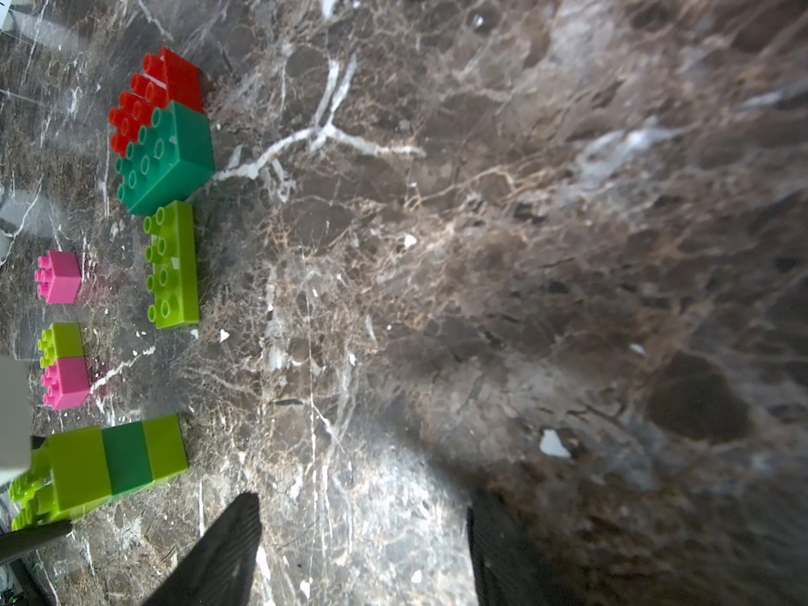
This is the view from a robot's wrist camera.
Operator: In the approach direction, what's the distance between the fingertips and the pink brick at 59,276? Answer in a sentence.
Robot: Moving straight along its axis, the tool tip reaches the level of the pink brick at 59,276 after 21.0 cm.
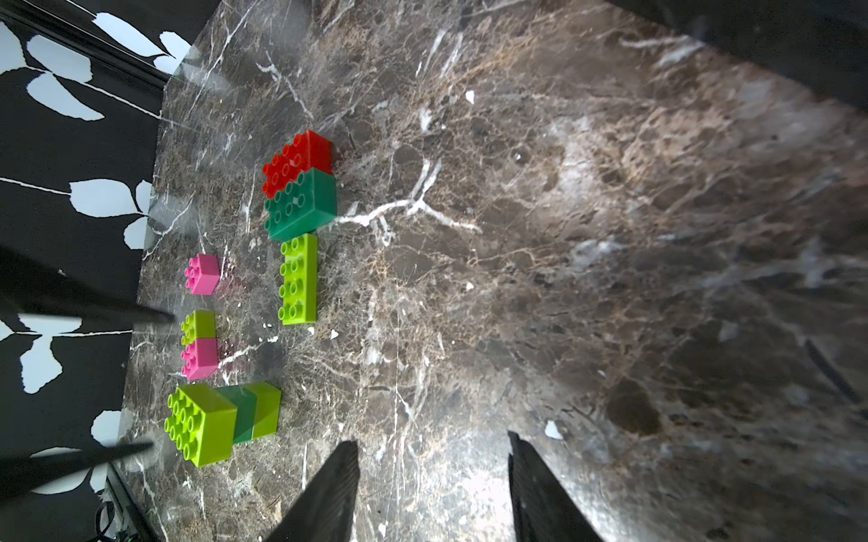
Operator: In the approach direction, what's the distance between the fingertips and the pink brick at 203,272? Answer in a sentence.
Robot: Moving straight along its axis, the tool tip reaches the level of the pink brick at 203,272 after 24.2 cm.
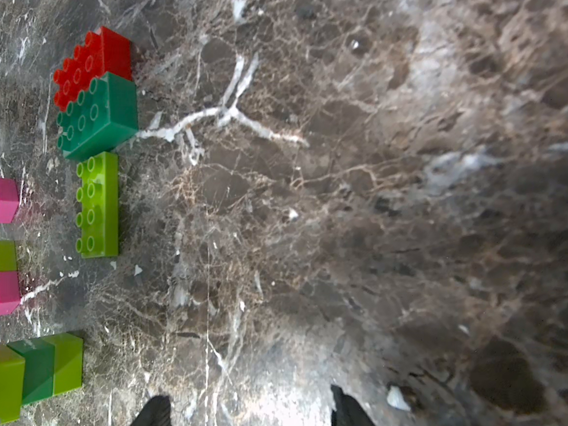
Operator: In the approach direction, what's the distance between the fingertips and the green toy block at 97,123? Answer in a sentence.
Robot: Moving straight along its axis, the tool tip reaches the level of the green toy block at 97,123 after 14.2 cm.
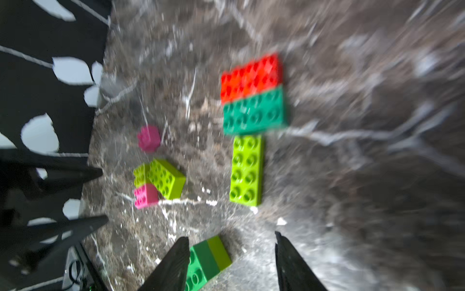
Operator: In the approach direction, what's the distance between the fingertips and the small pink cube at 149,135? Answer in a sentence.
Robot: Moving straight along its axis, the tool tip reaches the level of the small pink cube at 149,135 after 18.7 cm.
